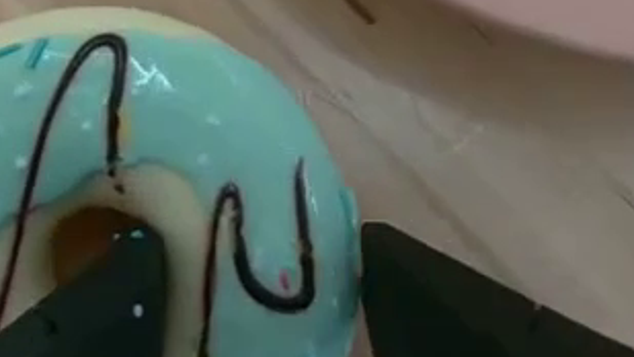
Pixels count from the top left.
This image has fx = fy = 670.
Q1. Judging by depth only, is the point at (x=448, y=349) nearer to the viewer than the point at (x=368, y=210)? Return a boolean.
A1. true

Q2. Find the distance between the point at (x=171, y=343) and the camera.
A2. around 0.094 meters

Q3. Looking at this photo, is the point at (x=382, y=197) or the point at (x=124, y=306) farther from where the picture was taken?
A3. the point at (x=382, y=197)

